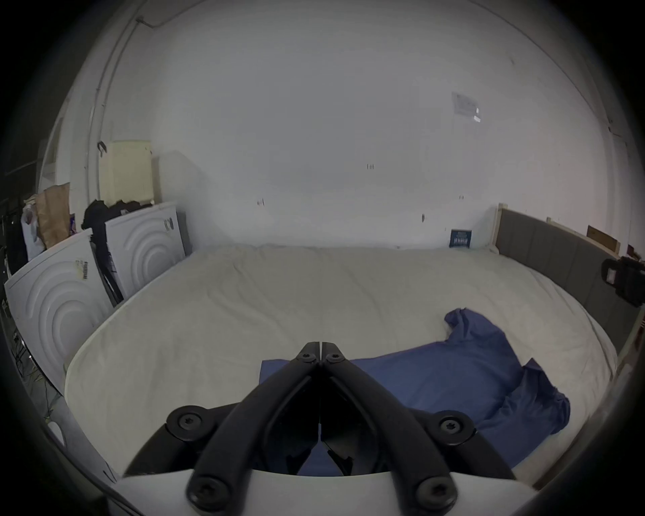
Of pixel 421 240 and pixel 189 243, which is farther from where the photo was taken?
pixel 189 243

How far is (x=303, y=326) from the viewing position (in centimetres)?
46.8

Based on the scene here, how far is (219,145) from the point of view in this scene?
95.3cm

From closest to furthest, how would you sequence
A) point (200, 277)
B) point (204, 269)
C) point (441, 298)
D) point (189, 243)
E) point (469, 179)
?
point (441, 298) < point (200, 277) < point (204, 269) < point (469, 179) < point (189, 243)

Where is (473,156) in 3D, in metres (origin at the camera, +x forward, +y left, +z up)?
(0.848, -0.960, 0.651)

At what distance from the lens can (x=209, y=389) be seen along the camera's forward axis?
27.8 centimetres

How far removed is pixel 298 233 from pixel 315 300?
2.064ft

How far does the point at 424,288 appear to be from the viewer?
62.2 centimetres

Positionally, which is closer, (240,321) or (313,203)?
(240,321)

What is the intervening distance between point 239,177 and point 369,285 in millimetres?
967

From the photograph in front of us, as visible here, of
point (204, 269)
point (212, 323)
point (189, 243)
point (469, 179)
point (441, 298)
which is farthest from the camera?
point (189, 243)

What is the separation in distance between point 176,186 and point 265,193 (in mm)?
736

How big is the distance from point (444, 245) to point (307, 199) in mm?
913

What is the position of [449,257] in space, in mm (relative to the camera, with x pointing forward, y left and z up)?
(884, -684, 8)

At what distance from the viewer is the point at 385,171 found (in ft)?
3.157

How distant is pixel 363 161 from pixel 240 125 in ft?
2.531

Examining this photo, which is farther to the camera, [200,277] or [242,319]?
[200,277]

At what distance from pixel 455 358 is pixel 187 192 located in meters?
1.614

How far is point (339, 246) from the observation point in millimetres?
1138

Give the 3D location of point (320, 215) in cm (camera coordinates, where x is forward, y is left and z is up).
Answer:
(108.1, 1.2, 24.9)

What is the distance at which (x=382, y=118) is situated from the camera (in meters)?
0.845

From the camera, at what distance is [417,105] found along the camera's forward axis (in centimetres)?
78.5

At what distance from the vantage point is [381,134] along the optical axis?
0.884m
